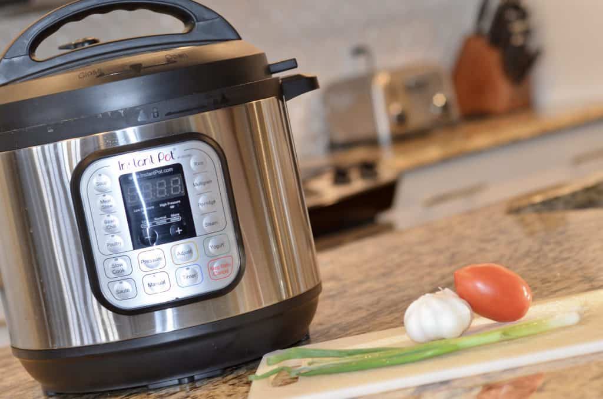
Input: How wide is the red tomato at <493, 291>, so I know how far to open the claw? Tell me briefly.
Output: It measures about 45 mm.
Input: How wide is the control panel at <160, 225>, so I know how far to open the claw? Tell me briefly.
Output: It measures about 137 mm.
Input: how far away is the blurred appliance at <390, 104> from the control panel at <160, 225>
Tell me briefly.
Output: Approximately 2414 mm.
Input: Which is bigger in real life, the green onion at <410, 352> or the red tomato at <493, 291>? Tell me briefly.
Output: The green onion wins.
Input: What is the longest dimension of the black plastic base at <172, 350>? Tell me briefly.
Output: 240 mm.
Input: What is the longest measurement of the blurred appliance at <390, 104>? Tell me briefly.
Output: That's around 368 mm.
